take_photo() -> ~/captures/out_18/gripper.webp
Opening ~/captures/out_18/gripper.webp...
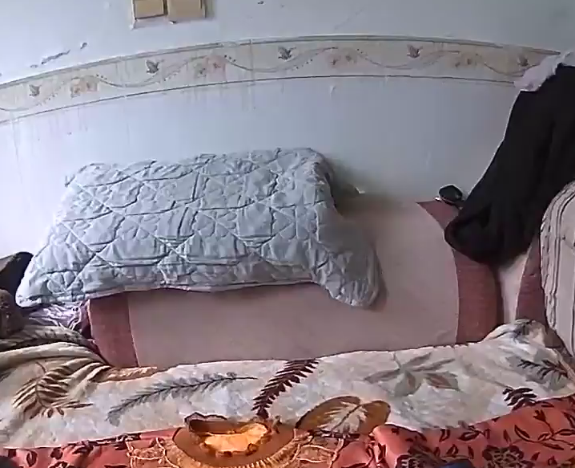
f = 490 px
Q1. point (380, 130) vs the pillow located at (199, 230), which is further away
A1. Point (380, 130).

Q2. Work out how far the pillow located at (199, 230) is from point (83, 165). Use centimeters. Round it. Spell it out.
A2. Forty-five centimetres.

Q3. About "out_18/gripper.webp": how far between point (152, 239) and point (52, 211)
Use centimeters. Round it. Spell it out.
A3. Forty-seven centimetres.

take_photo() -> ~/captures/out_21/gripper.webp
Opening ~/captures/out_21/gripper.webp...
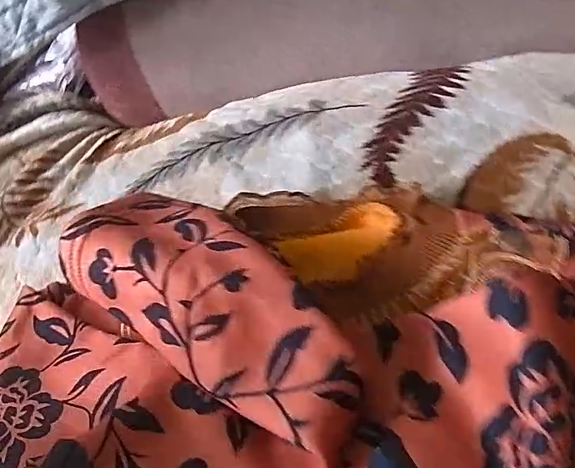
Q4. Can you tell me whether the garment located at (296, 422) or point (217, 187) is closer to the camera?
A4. The garment located at (296, 422).

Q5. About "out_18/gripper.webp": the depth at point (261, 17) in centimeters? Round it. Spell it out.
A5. One hundred four centimetres.

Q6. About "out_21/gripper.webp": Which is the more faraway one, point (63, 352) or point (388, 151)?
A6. Point (388, 151).

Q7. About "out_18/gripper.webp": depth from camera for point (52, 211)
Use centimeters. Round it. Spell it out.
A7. One hundred eleven centimetres.

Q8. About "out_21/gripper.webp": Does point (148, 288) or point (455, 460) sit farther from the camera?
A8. Point (148, 288).

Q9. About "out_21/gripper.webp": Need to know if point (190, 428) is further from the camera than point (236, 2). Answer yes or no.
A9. No.

